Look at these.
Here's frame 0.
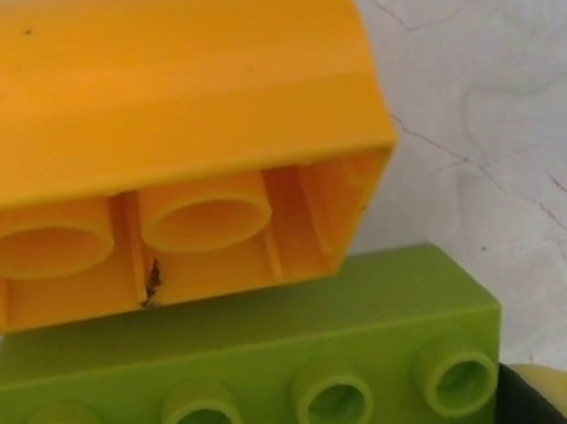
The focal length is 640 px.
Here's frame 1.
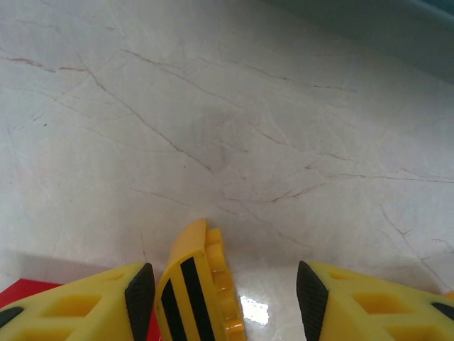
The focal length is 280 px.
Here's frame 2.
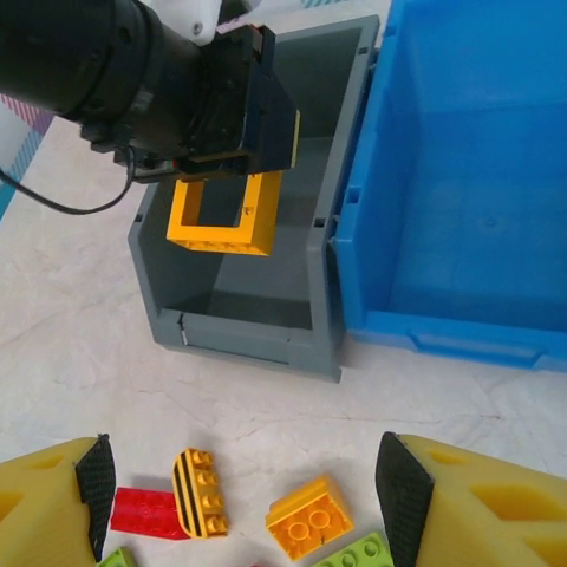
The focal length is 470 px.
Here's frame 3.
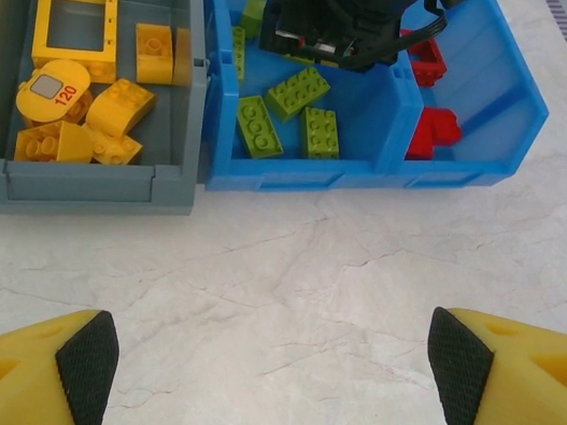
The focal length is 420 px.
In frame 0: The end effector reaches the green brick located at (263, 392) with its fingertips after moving 0.2 centimeters to the right, 1.2 centimeters up and 1.0 centimeters back.
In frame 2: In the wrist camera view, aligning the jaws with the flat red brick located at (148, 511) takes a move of 7.0 centimeters to the left and 23.8 centimeters down.
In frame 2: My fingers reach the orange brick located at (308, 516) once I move 4.4 centimeters to the right, 19.2 centimeters down and 13.3 centimeters forward.
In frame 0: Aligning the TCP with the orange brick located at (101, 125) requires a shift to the left.
